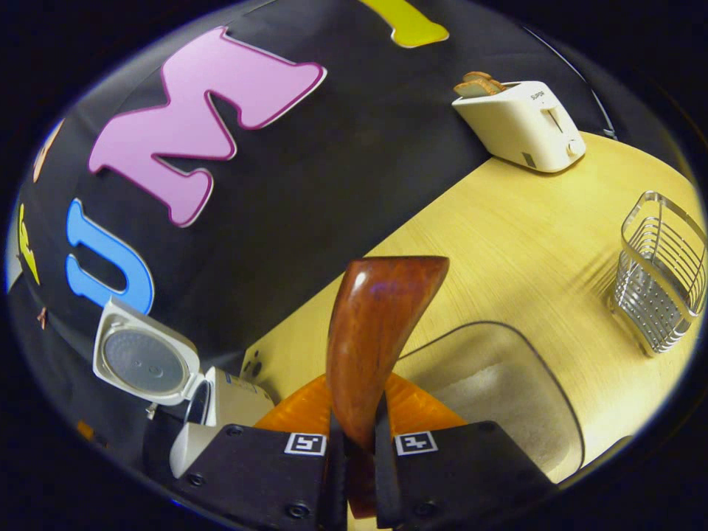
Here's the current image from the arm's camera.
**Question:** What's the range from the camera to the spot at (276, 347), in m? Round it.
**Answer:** The spot at (276, 347) sits about 0.57 metres away.

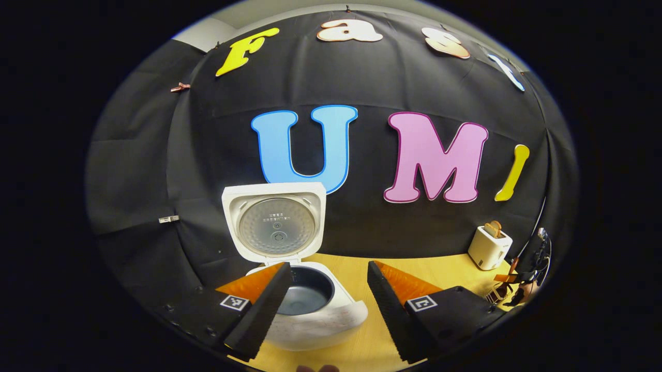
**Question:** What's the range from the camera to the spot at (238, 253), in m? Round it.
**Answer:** The spot at (238, 253) sits about 0.69 metres away.

